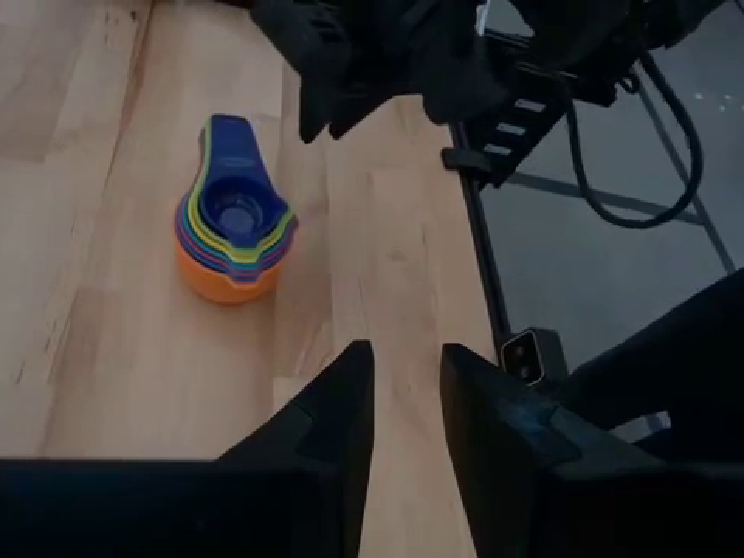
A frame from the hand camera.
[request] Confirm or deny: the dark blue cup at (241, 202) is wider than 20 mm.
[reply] yes
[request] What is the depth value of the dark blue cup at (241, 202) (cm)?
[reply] I'd estimate 35.5 cm.
